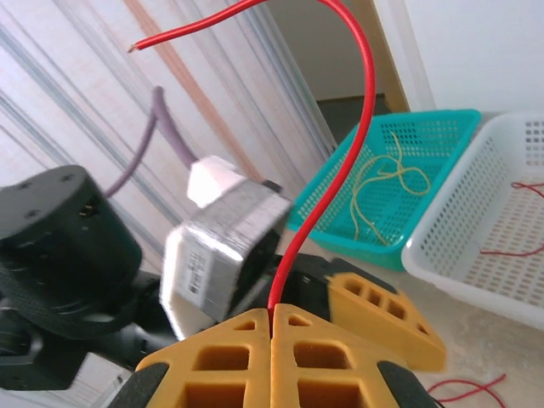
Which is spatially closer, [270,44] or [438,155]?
[438,155]

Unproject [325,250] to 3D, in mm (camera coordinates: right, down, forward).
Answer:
(116, 100, 692)

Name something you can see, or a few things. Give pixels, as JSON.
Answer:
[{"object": "red cable", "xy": [369, 95]}]

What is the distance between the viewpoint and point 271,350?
0.068 meters

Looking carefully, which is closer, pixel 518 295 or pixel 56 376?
pixel 56 376

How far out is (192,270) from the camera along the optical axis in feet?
0.419

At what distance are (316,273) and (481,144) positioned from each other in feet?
1.645

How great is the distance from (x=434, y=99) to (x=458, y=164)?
306 millimetres

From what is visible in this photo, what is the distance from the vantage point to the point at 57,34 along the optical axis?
1.926ft

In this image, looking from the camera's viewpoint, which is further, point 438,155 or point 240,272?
point 438,155

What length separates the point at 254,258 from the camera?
0.125m

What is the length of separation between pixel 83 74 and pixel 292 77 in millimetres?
489

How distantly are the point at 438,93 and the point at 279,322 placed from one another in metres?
0.810

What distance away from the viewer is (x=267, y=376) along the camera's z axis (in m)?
0.060

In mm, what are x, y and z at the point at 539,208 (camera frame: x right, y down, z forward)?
(414, 10, 510)

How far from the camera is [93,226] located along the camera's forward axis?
158 mm

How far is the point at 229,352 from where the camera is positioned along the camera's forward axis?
73 mm

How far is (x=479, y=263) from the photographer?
497 mm
